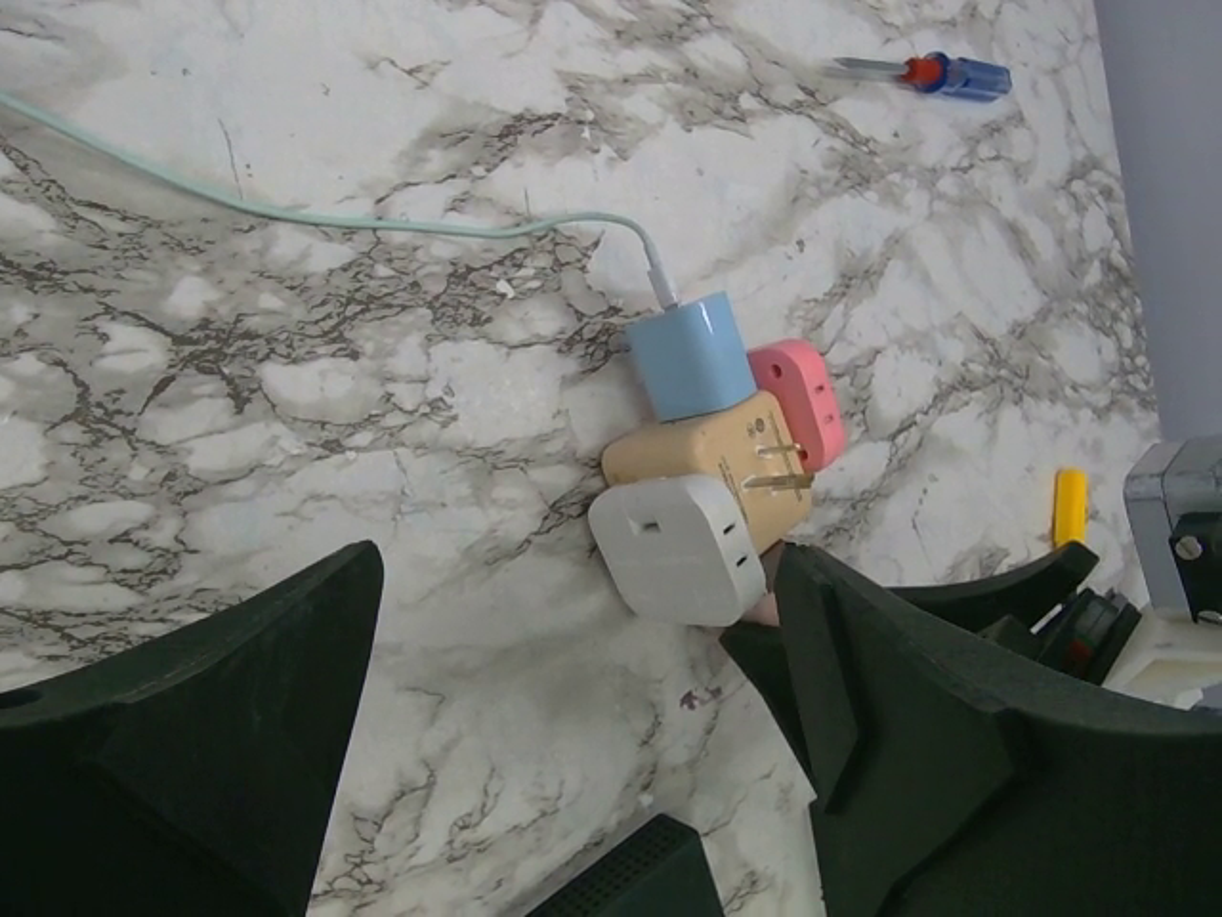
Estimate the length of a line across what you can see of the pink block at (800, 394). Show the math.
Real size ≈ 5.3 cm
Endpoints: (775, 343), (833, 459)
Apparent size = √((833 - 775)² + (459 - 343)²) = 130 px
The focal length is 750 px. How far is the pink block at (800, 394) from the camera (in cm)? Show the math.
Distance from the camera = focal length × real size / apparent size = 750 × 5.3 / 130 = 30.6 cm
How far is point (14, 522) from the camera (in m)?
0.206
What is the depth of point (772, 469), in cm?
29.6
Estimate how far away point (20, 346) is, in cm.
21.0
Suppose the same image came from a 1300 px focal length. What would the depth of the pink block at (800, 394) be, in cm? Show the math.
Distance from the camera = focal length × real size / apparent size = 1300 × 5.3 / 130 = 53.0 cm
